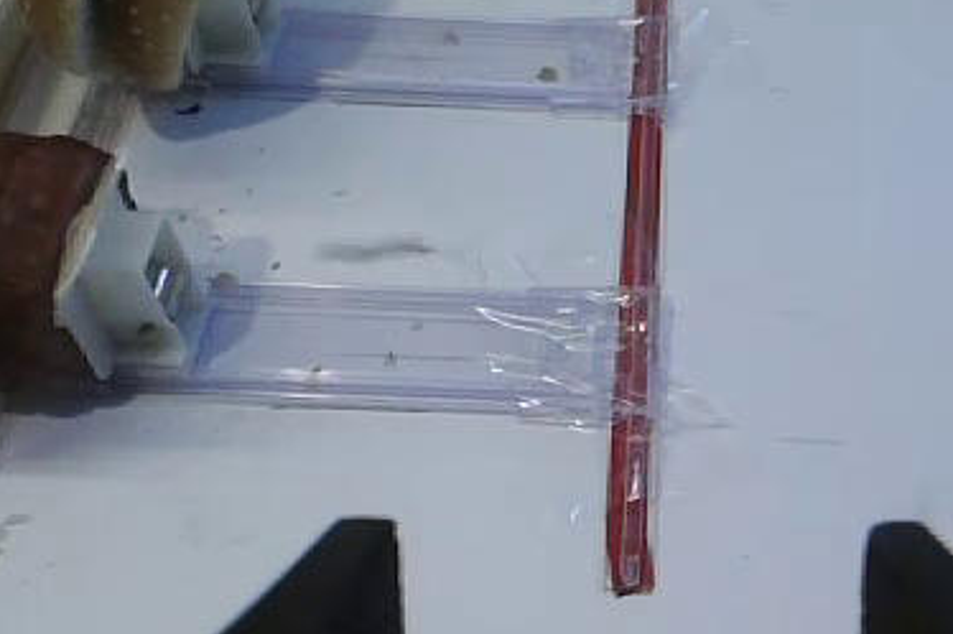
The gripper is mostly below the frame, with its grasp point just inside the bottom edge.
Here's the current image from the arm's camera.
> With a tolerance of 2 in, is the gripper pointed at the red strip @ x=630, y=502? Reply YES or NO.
NO
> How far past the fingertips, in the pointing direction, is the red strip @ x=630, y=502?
Approx. 16.9 cm
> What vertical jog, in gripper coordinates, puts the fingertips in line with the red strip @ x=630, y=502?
Down by 9.4 cm
